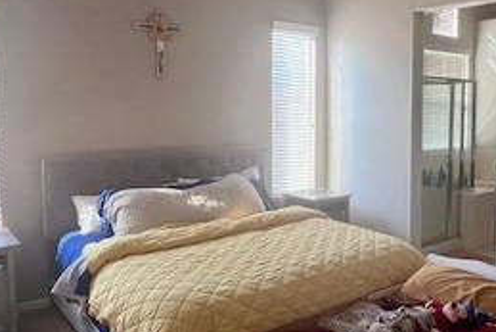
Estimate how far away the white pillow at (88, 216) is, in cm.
348.5
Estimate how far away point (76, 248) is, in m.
3.311
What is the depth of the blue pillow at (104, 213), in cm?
340.6
